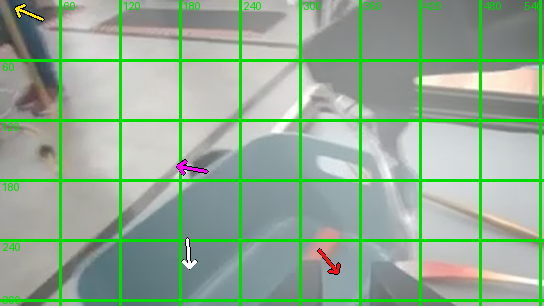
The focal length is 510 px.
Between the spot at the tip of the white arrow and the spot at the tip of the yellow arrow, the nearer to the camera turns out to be the spot at the tip of the white arrow.
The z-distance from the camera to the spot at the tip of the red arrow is 0.36 meters.
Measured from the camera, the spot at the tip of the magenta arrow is 2.12 meters away.
